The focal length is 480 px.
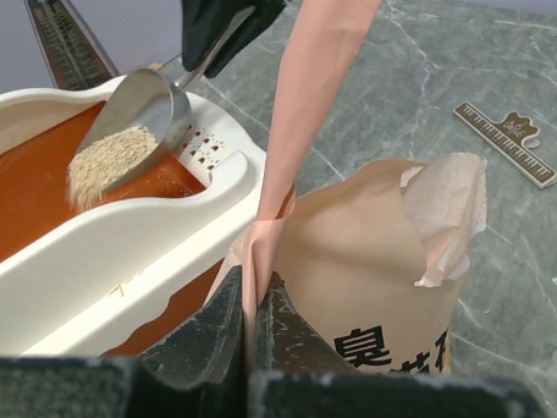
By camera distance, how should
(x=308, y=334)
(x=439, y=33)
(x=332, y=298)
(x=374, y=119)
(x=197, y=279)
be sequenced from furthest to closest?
(x=439, y=33) → (x=374, y=119) → (x=197, y=279) → (x=332, y=298) → (x=308, y=334)

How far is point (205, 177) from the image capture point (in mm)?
412

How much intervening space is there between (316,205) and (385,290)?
0.146 ft

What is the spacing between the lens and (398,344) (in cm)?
18.3

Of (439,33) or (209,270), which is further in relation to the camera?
(439,33)

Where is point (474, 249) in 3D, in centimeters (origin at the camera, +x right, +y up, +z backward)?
(17.9, -3.7, -43.4)

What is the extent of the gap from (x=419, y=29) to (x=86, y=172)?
0.529m

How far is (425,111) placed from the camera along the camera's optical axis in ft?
1.903

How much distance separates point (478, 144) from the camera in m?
0.525

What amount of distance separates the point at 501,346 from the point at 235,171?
0.815ft

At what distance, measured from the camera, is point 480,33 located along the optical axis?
677mm

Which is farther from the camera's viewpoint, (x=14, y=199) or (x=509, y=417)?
(x=14, y=199)

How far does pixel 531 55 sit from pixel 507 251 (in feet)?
1.083

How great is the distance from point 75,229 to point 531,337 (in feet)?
1.132

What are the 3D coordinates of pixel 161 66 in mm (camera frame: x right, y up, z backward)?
(-191, 233, -789)

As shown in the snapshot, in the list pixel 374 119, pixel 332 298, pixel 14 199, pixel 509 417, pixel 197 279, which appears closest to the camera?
pixel 509 417

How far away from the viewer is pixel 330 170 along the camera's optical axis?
54.1 cm

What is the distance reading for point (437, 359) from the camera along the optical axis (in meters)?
0.202

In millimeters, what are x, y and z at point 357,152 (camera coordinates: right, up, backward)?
(91, 65, -554)

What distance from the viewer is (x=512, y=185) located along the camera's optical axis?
0.476 m

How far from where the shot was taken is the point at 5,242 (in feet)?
1.699

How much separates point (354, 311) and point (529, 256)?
0.317 metres

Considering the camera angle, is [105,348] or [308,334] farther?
[105,348]
